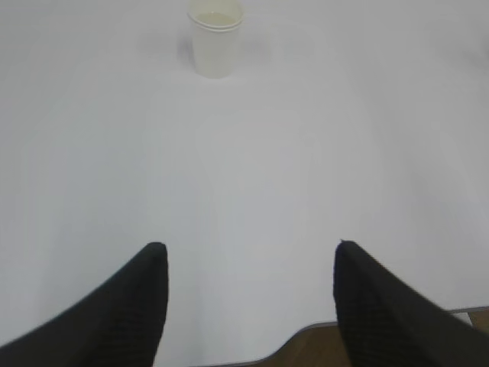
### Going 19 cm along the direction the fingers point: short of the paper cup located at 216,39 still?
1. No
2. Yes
2

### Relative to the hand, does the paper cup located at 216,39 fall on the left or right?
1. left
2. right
1

